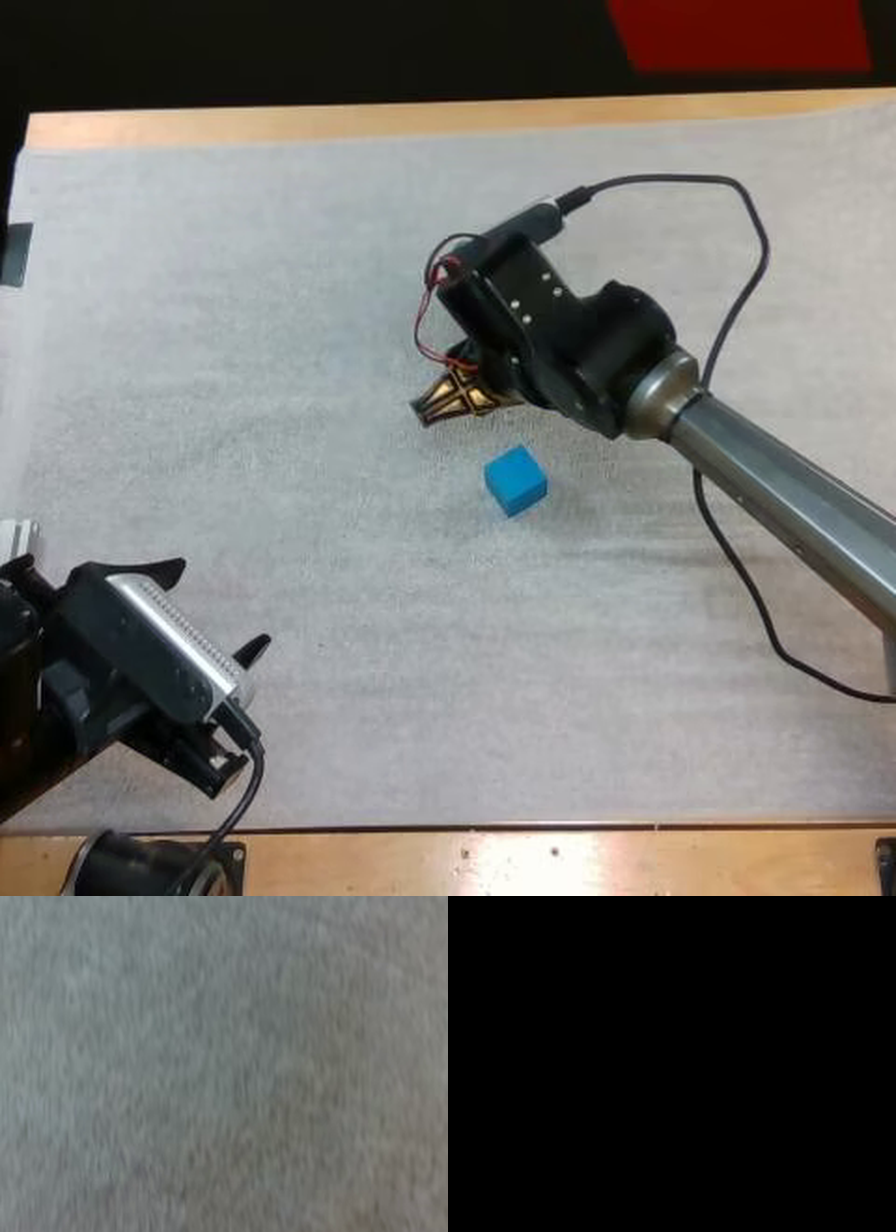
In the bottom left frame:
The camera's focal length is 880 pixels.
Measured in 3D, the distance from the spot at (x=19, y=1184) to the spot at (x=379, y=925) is 14.7 centimetres.
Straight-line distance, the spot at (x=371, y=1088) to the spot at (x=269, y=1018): 4.1 centimetres.
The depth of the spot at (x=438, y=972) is 30.3 centimetres.
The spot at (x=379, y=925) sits 30.5 centimetres from the camera.
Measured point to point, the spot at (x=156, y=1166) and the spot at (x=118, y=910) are 8.8 centimetres apart.
